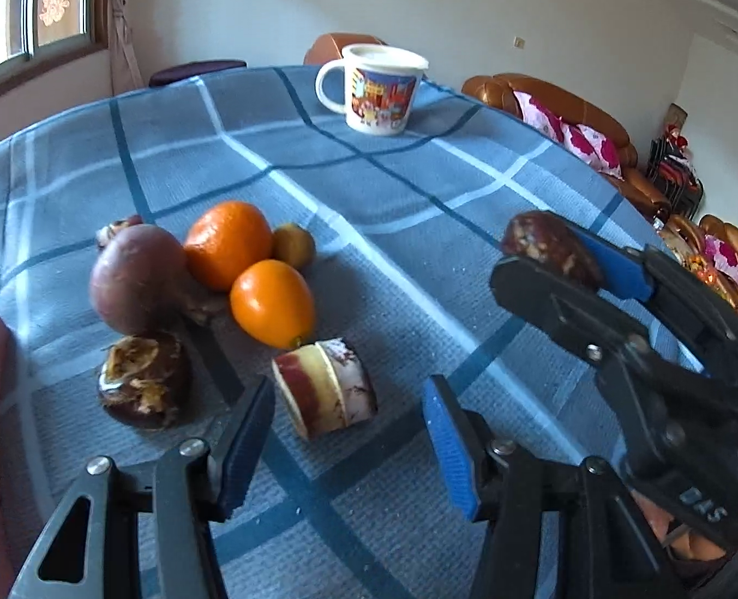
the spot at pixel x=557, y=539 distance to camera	0.098 metres
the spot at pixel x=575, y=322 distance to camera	0.077 metres
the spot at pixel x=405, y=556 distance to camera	0.094 metres
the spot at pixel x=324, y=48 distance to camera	1.153 metres
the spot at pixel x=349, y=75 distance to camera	0.303 metres
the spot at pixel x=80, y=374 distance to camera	0.108 metres
